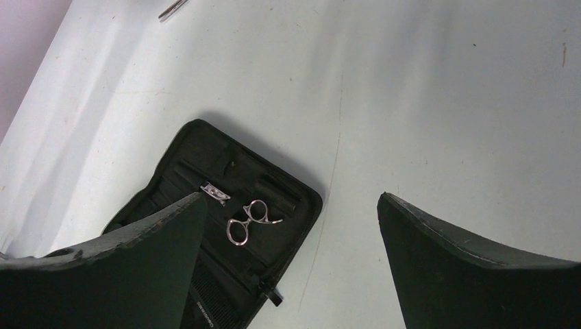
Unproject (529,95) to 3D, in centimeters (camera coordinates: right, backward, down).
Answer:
(21.7, -26.8, -6.4)

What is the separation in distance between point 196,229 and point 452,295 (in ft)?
0.340

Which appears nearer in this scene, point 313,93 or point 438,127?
point 438,127

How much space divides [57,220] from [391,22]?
21.84 inches

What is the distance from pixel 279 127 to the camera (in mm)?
355

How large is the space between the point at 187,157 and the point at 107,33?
370 mm

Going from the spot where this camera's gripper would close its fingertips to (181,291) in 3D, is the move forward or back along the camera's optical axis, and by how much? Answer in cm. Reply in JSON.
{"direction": "back", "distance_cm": 3.3}

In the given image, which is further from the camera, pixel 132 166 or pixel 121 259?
pixel 132 166

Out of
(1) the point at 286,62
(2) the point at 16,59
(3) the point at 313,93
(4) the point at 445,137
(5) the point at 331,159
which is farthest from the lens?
(2) the point at 16,59

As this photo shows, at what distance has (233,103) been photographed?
0.392 meters

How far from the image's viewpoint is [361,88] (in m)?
0.331

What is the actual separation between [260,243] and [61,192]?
0.374 metres

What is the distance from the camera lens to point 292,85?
366mm

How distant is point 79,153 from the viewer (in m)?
0.482

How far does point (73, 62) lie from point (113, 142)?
0.248 meters

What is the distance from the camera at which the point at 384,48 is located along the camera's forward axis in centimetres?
33.5

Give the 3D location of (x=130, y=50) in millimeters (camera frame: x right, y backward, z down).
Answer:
(-285, -513, -203)

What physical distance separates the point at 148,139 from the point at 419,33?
1.261 feet

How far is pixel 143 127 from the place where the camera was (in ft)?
1.453

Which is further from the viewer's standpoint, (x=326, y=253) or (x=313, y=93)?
(x=313, y=93)

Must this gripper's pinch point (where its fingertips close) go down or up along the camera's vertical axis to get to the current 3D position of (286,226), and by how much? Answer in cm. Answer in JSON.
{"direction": "down", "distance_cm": 4.6}

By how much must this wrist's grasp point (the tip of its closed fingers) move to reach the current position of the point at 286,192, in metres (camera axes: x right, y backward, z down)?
(-0.007, -0.165, 0.012)

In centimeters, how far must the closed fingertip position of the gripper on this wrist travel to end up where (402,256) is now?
5.8

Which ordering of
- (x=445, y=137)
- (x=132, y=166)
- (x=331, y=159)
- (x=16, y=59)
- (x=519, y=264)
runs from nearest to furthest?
(x=519, y=264) → (x=445, y=137) → (x=331, y=159) → (x=132, y=166) → (x=16, y=59)

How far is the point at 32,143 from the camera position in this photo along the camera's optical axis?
540 millimetres

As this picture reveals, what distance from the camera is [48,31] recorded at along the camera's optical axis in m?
0.662

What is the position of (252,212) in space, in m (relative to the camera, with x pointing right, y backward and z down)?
(-0.044, -0.323, 0.051)
